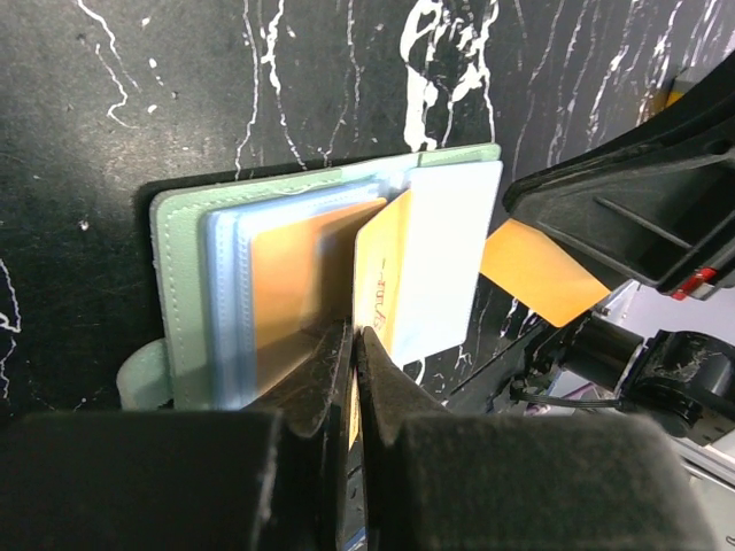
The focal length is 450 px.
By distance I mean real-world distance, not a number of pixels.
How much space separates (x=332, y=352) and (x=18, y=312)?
7.0 cm

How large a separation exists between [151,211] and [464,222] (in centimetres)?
12.8

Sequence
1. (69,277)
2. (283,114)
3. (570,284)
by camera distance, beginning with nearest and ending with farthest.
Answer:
1. (69,277)
2. (283,114)
3. (570,284)

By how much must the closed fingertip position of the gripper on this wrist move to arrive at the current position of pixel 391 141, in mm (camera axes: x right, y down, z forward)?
(13, -67, 8)

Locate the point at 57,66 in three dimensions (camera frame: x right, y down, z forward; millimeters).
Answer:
(-56, -40, 83)

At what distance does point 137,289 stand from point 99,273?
1.0cm

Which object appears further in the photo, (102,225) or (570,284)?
(570,284)

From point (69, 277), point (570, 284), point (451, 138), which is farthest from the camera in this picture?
point (570, 284)

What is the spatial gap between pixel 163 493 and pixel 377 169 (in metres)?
0.136

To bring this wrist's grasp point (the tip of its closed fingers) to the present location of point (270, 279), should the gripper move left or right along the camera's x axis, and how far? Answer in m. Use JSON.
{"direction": "left", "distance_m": 0.023}

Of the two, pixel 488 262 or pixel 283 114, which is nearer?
pixel 283 114

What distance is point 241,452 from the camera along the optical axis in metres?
0.032

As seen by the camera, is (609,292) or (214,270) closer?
(214,270)

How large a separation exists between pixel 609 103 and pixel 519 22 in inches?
5.81

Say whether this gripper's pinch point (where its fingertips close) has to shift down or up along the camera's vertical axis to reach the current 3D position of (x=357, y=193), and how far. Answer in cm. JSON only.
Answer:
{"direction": "up", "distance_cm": 4.6}

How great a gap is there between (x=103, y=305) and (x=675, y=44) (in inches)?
17.10

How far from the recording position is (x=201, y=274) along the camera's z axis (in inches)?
4.56

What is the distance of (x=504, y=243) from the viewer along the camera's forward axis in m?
0.219

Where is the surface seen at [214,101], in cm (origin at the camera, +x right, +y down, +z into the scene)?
(-3.5, -4.2, 10.7)

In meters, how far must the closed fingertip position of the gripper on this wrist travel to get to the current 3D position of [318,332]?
0.013

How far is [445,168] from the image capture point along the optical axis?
17.4 centimetres

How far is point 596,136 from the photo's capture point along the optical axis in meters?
0.303

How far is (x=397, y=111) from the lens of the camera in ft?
0.505

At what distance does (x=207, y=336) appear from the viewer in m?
0.124

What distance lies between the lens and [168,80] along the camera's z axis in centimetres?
9.8

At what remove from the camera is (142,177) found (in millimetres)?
102

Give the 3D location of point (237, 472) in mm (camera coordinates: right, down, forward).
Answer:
(-9, 14, 32)
